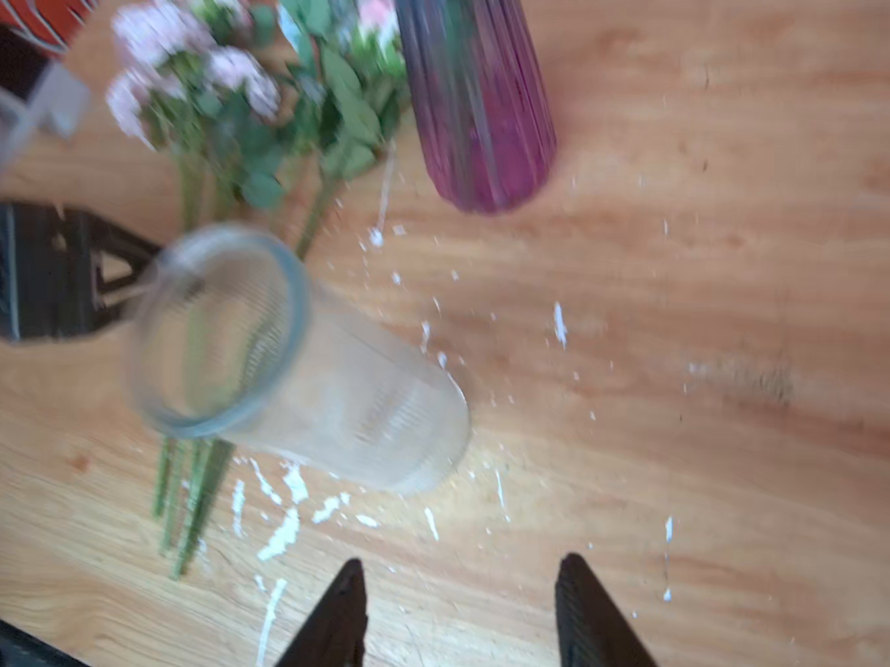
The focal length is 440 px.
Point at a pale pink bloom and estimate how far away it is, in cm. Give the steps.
Pixel: (156, 29)
Opposite edges: (150, 4), (169, 56)
Size in the image = sqrt((169 - 150)**2 + (56 - 4)**2) = 55 px
Actual size ~ 5.1 cm
Distance = focal length * actual size / size in the image = 440 * 5.1 / 55 = 40.8 cm
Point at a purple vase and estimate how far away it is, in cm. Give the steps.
Pixel: (481, 106)
Opposite edges: (410, 84), (535, 55)
Size in the image = sqrt((535 - 410)**2 + (84 - 55)**2) = 128 px
Actual size ~ 8.2 cm
Distance = focal length * actual size / size in the image = 440 * 8.2 / 128 = 28.2 cm
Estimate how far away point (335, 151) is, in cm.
40.8
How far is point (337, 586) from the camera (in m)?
0.083
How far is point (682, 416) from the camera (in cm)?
28.4
